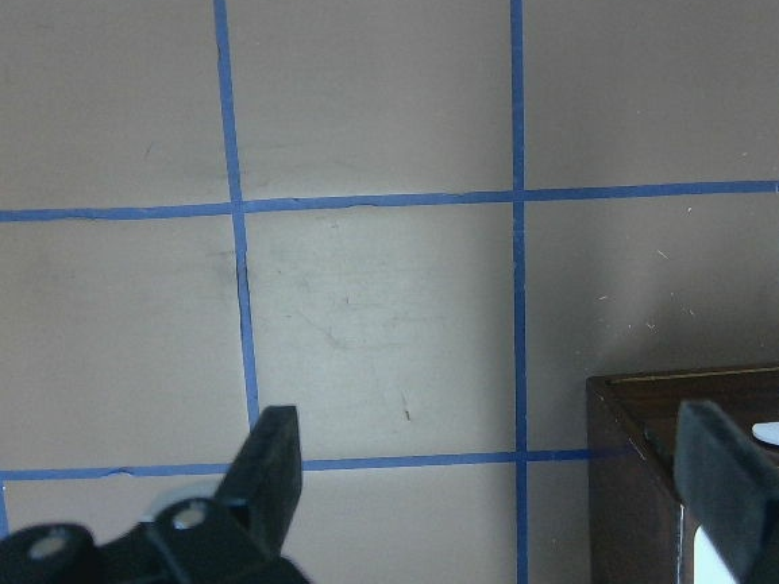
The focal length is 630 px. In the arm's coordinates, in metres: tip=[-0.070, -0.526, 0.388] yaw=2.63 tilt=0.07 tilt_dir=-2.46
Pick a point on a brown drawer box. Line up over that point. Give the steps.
Brown drawer box: at (643, 529)
Where the gripper would land: (455, 238)
Error right in the picture ≈ 0.121 m
Error up in the picture ≈ -0.180 m
Picture right, in the arm's axes = (cos(yaw), sin(yaw)) = (cos(2.63), sin(2.63)) = (-0.872, 0.490)
Picture up, in the arm's axes = (-sin(yaw), cos(yaw)) = (-0.490, -0.872)
Move = error right × picture right + error up × picture up = 0.121 × (-0.872, 0.490) + (-0.180) × (-0.490, -0.872) = (-0.017, 0.216) m
New position = tip + move = (-0.070, -0.526) + (-0.017, 0.216) = (-0.087, -0.310) m
Distance to move = √((-0.017)² + 0.216²) = 0.217 m
Lined up to begin with (within 0.02 m)? 0.217 ≥ 0.02, so no
